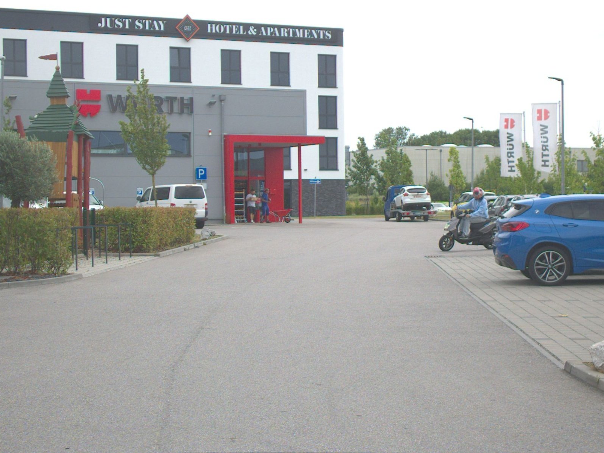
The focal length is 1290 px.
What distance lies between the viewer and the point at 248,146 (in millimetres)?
68381

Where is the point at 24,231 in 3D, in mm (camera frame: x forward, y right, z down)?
(22559, -4856, 84)

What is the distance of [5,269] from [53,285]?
2.15m

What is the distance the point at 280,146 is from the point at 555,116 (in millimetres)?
15967

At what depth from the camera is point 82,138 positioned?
36.0 metres

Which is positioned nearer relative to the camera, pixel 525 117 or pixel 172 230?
pixel 172 230

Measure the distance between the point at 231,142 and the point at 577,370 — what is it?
52797 millimetres

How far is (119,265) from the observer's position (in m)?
26.4

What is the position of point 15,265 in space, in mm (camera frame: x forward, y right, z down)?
(22694, -5046, 682)

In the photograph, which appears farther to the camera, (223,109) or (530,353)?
(223,109)

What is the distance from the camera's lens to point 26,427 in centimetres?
874

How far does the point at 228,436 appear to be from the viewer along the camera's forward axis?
8449mm

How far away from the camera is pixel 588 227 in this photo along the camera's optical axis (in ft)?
71.5

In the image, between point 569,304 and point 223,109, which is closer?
point 569,304

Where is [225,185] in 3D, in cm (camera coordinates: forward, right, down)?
(6352, -376, -203)

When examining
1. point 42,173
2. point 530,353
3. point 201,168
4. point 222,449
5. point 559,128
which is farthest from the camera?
point 559,128

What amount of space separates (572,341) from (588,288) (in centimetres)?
776

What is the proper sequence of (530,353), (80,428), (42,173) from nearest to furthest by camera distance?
(80,428) < (530,353) < (42,173)

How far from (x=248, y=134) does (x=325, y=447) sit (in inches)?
2192

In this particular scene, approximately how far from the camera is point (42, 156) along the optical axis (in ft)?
96.8

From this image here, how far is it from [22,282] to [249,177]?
4704 cm

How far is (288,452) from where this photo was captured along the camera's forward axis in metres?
7.95

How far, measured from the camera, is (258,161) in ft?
226
